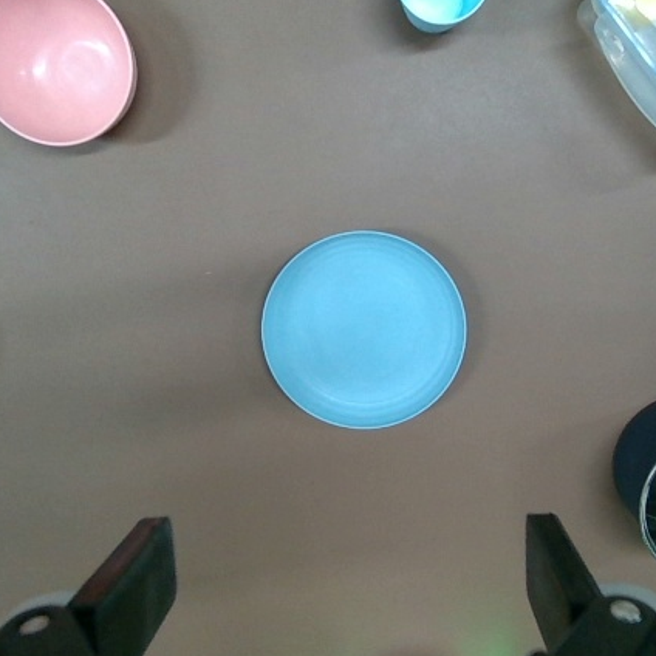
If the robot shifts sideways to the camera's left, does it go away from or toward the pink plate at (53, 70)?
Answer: toward
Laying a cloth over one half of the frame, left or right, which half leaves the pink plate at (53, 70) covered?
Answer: left
